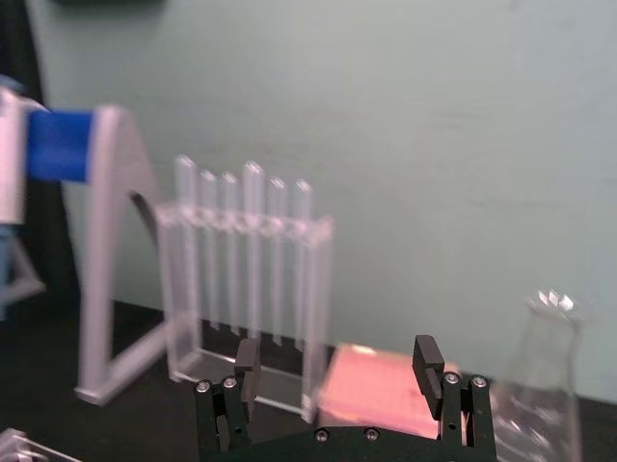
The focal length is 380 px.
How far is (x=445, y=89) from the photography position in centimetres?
61.6

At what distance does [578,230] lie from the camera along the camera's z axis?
0.619 m

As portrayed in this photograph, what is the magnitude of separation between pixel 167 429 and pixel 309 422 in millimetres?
131

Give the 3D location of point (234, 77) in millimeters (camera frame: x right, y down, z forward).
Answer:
(-138, -293, 717)

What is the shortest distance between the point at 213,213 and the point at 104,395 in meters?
0.212

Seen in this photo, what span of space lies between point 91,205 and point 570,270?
714 millimetres

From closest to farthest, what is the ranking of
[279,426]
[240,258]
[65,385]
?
[279,426] → [65,385] → [240,258]

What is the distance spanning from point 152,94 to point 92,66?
0.157m

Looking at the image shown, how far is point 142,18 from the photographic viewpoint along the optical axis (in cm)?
73.8

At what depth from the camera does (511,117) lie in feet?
1.970

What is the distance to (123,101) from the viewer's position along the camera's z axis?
2.621 feet

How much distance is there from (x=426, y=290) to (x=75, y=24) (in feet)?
2.938

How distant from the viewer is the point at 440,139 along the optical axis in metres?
0.640

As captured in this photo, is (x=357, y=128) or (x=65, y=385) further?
(x=357, y=128)

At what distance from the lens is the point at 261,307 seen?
0.833 metres

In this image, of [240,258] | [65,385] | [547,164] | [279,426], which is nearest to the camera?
[279,426]

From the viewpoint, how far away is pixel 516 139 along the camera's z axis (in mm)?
607

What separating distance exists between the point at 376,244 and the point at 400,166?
155mm

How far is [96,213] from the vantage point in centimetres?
34.2

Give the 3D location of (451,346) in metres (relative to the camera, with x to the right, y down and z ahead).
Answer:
(0.281, 0.224, 0.737)

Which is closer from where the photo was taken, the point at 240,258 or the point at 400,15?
the point at 400,15

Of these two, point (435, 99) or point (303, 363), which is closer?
point (303, 363)

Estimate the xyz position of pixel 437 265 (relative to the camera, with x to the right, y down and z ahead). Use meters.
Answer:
(0.240, 0.062, 0.703)
